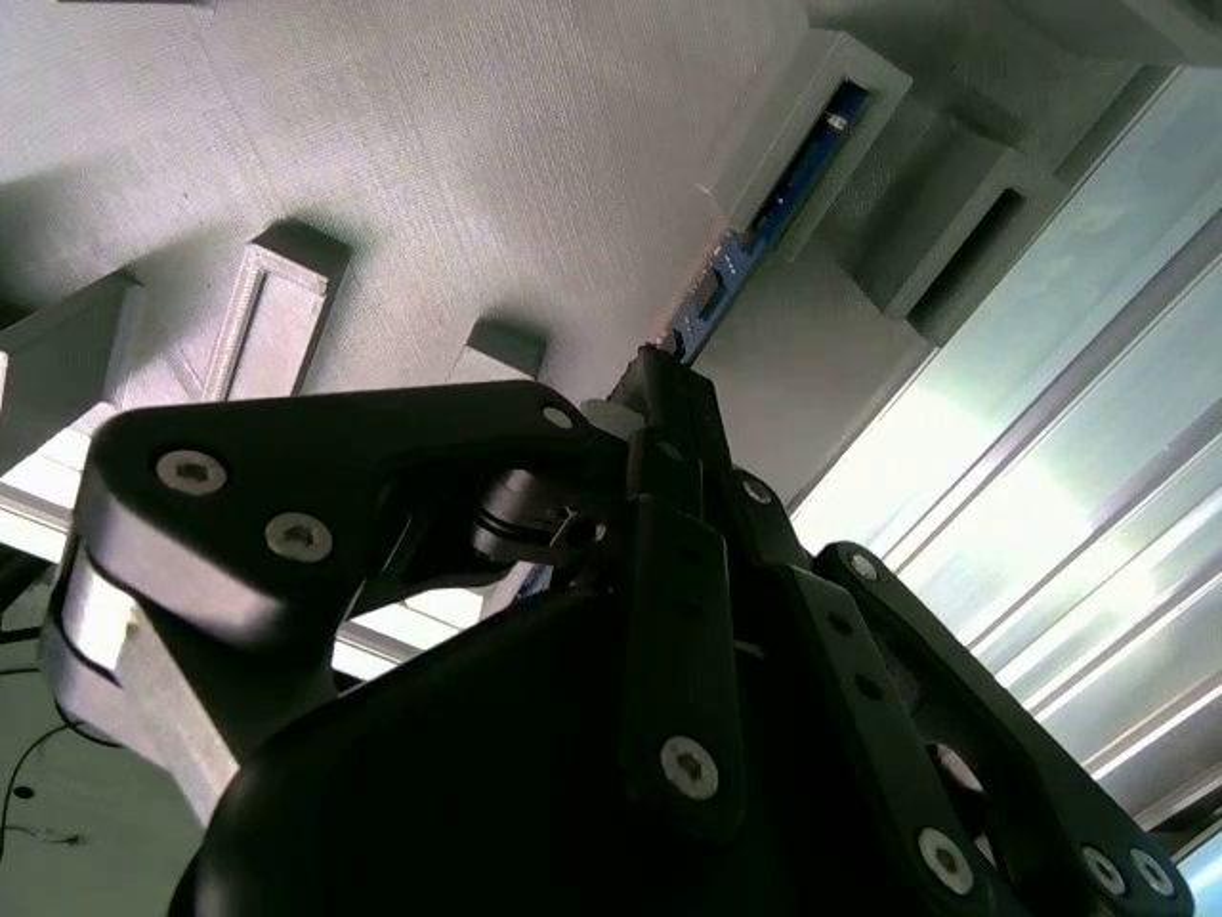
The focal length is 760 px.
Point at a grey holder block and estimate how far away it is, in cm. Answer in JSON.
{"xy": [294, 266], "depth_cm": 15.1}
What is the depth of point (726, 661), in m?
0.08
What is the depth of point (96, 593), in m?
0.07
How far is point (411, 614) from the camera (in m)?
0.23
